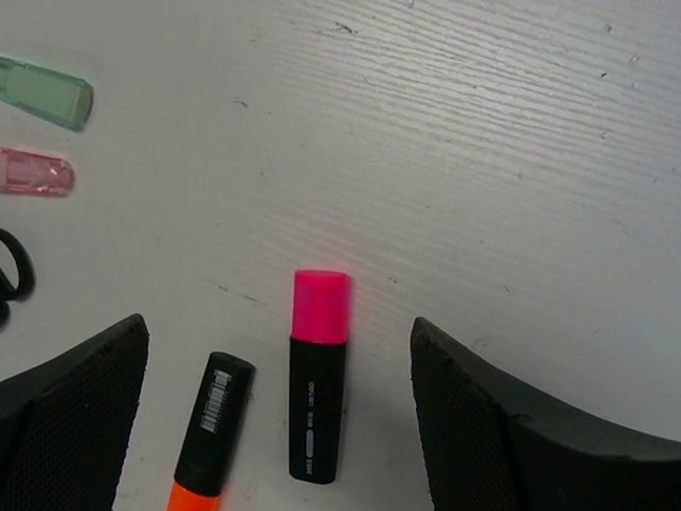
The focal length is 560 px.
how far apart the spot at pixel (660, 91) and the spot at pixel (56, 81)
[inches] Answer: 11.4
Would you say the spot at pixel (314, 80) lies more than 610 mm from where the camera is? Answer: no
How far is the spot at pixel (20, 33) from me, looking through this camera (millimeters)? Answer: 308
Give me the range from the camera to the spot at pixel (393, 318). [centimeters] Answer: 26.6
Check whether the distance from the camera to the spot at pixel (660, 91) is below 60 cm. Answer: yes
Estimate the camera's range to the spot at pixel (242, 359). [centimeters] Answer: 28.8
